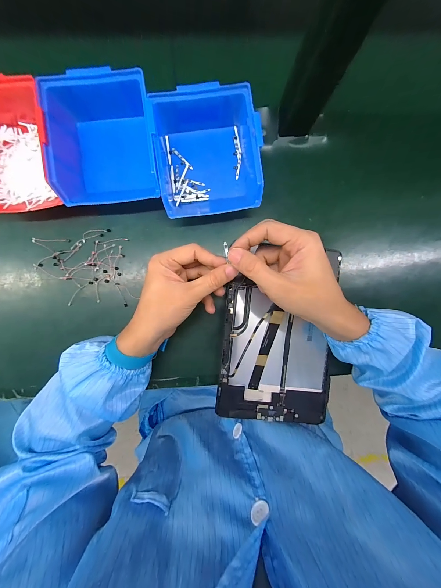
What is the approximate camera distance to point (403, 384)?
24.7 cm

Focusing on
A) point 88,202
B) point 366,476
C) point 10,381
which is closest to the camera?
point 366,476

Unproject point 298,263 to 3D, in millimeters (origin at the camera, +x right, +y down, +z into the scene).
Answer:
(75, -29, 215)

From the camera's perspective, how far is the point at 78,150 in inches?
12.24

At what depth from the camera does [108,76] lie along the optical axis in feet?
0.821

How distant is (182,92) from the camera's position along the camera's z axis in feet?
0.845

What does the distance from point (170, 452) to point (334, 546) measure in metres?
0.206

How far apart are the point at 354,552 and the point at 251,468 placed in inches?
4.15

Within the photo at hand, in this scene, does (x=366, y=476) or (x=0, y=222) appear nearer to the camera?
(x=366, y=476)

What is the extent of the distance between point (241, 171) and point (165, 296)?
0.218 meters

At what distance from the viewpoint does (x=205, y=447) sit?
0.290 metres

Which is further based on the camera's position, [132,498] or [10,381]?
[10,381]

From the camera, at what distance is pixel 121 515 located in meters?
0.223

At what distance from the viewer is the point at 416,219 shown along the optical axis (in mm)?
334

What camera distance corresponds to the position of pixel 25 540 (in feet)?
0.659

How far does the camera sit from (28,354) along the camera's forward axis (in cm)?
33.4

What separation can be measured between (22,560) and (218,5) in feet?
3.207

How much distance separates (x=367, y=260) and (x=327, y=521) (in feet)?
1.043

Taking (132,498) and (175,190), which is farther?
(175,190)

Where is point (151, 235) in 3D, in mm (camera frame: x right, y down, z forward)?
(-99, -85, 322)

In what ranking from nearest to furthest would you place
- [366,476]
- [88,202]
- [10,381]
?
[366,476] → [88,202] → [10,381]

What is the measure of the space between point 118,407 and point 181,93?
1.221 feet

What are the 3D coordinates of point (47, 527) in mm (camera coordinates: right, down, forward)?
(-163, 220, 212)
